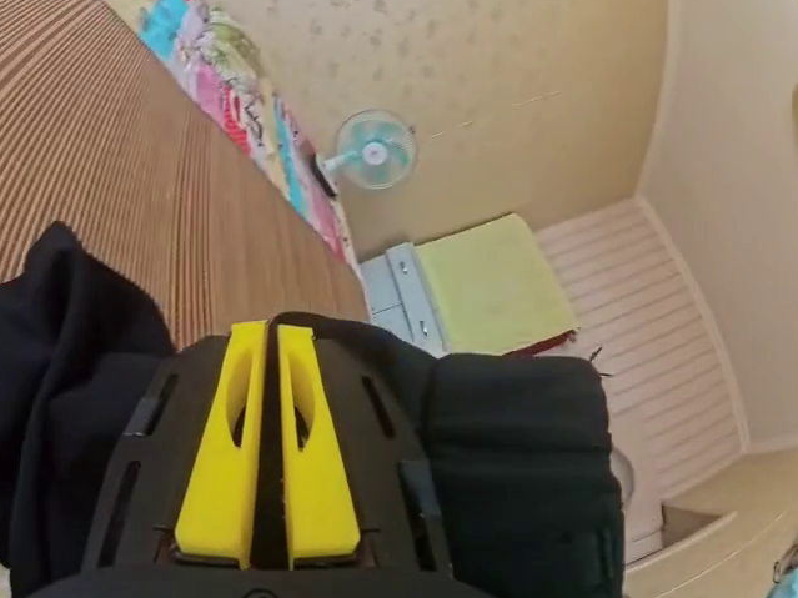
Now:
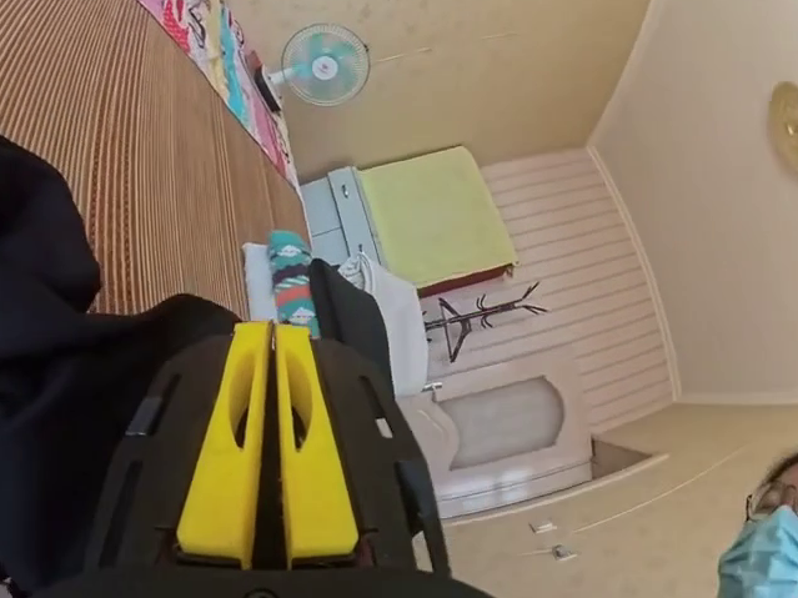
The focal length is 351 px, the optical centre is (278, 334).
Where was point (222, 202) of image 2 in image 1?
[287, 297]
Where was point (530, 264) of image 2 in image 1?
[592, 328]
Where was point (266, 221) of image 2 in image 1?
[329, 307]
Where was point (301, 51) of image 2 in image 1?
[351, 138]
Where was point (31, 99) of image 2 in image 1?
[118, 219]
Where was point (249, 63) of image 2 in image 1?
[304, 152]
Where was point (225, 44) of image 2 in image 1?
[281, 137]
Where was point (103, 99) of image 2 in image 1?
[178, 211]
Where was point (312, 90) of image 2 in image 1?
[366, 176]
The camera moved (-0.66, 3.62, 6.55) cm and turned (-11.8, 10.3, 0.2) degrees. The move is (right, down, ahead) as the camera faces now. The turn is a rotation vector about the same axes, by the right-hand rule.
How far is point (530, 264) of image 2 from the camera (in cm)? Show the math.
Same point in image 1: (592, 328)
Lens distortion: too large to triangulate
Depth ≈ 270.4 cm
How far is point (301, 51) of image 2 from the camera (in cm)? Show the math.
Same point in image 1: (351, 138)
Lens distortion: too large to triangulate
Depth ≈ 143.2 cm
